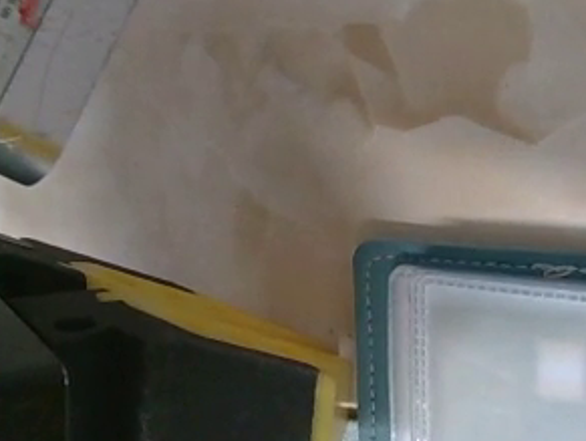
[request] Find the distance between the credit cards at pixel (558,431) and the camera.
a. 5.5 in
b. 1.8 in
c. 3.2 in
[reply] a. 5.5 in
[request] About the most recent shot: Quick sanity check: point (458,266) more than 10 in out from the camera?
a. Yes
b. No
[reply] b. No
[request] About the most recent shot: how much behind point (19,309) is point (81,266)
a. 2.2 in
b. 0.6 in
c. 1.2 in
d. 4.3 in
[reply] c. 1.2 in
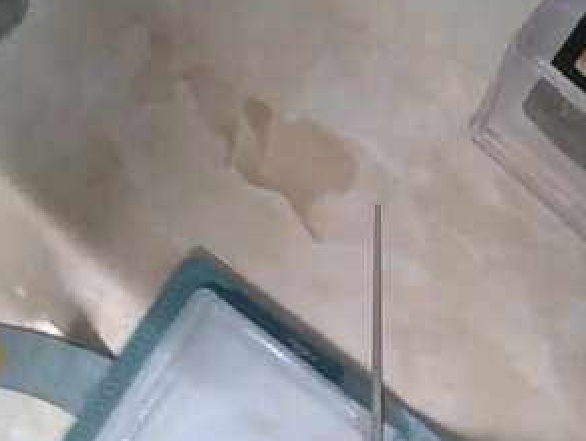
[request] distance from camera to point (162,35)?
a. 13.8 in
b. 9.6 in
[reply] b. 9.6 in
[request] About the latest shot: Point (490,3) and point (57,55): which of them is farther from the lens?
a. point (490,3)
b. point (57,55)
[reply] b. point (57,55)
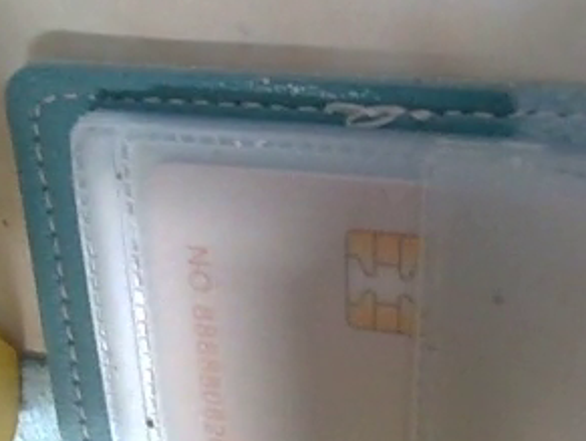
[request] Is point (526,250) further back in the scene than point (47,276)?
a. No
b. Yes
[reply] a. No
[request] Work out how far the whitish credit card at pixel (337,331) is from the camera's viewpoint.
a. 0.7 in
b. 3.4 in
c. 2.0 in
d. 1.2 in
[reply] b. 3.4 in
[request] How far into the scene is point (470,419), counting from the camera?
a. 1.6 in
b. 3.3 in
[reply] b. 3.3 in
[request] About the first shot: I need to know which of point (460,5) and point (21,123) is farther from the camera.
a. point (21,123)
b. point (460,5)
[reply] b. point (460,5)
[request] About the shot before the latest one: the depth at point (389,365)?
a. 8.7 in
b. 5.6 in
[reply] a. 8.7 in
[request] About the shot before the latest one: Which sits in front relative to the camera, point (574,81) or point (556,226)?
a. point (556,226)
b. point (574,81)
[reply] b. point (574,81)
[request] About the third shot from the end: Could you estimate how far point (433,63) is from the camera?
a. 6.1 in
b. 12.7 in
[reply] a. 6.1 in
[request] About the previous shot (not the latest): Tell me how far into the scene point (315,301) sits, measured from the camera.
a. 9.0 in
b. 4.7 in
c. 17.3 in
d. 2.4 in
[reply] a. 9.0 in
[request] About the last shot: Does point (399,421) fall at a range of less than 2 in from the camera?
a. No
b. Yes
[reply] a. No
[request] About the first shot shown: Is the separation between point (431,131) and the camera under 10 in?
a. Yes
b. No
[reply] a. Yes
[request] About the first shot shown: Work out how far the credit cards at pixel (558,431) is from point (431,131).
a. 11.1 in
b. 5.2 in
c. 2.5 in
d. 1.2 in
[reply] c. 2.5 in
